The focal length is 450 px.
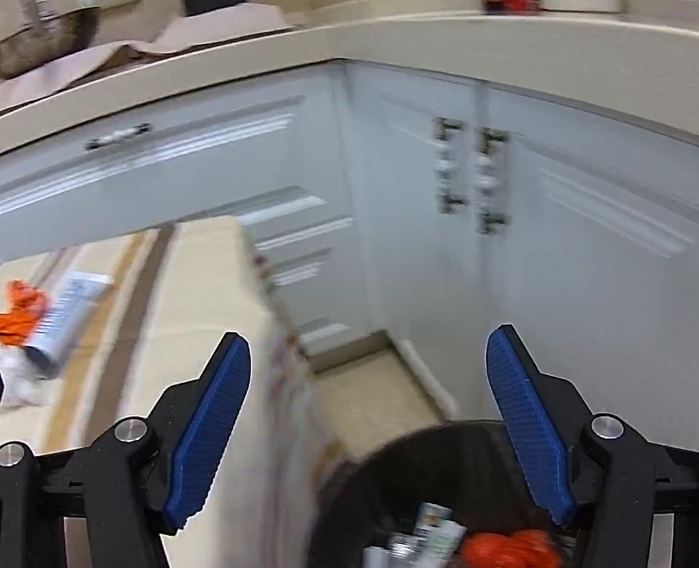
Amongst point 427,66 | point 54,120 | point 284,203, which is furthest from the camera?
point 284,203

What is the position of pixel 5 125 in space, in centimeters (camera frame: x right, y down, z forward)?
(-58.1, -24.0, 55.3)

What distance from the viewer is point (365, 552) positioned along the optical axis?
0.40m

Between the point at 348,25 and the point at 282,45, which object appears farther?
the point at 282,45

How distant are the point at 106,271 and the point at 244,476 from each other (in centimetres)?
28.9

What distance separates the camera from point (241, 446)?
0.24m

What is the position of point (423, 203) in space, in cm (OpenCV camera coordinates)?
(10.7, -11.6, 63.6)

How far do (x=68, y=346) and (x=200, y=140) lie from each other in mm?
504

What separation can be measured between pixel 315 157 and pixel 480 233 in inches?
16.01

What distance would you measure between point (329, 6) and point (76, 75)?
0.67 m

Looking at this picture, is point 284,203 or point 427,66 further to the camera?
point 284,203

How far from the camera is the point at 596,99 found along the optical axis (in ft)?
0.83

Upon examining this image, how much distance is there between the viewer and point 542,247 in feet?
1.36

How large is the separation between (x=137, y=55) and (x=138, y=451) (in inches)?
31.08

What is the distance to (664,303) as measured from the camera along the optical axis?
0.28 m

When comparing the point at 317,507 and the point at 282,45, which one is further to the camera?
the point at 282,45

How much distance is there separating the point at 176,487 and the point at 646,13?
3.117 feet

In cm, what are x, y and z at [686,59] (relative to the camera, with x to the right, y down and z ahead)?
(18.5, -11.6, 17.1)

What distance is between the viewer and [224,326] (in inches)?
12.42

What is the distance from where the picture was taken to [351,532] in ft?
1.29

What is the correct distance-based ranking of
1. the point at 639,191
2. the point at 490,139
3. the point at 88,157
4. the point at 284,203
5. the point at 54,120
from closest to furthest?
the point at 639,191
the point at 490,139
the point at 54,120
the point at 88,157
the point at 284,203

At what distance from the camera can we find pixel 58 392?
0.876 feet

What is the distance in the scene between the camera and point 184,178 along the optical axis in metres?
0.73
